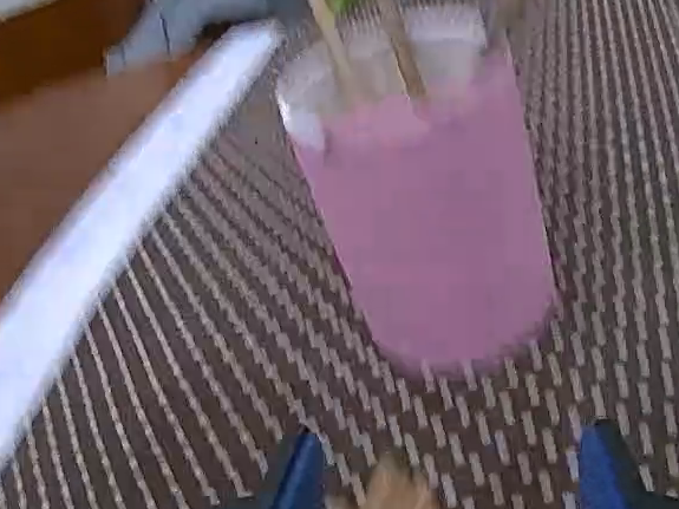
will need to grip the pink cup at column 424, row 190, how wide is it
7.0 cm
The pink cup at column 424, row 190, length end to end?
12.5 cm
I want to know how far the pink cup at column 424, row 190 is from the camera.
21.7 cm
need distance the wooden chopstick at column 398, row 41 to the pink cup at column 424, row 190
6.1 cm
